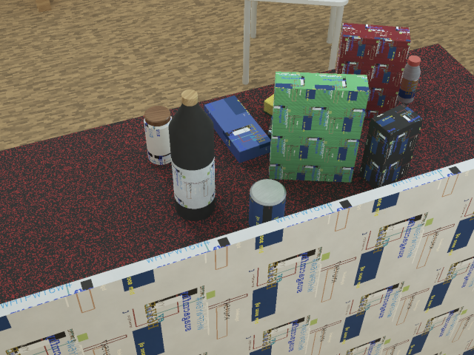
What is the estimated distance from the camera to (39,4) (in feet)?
10.848

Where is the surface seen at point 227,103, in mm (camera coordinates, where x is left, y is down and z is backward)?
(25, -186, -1605)

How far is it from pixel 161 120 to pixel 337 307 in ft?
1.823

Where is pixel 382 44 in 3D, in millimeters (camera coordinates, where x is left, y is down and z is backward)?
(-333, -306, -1470)

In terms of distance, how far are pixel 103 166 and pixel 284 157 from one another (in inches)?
16.66

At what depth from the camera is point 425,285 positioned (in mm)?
1255

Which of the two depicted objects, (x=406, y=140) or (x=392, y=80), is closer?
(x=406, y=140)

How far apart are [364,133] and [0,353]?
101.5cm

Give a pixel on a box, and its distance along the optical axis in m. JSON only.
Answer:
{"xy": [238, 129], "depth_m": 1.537}

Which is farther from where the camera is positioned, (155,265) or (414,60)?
(414,60)

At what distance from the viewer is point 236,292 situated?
3.304 ft

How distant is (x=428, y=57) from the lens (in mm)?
1815

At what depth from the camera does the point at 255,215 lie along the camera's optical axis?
131.0 centimetres

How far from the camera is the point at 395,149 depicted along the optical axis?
54.20 inches

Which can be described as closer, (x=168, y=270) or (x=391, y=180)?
(x=168, y=270)

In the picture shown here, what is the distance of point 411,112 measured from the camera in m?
1.376

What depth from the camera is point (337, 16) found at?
2636mm

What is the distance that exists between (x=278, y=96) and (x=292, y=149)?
0.151 metres
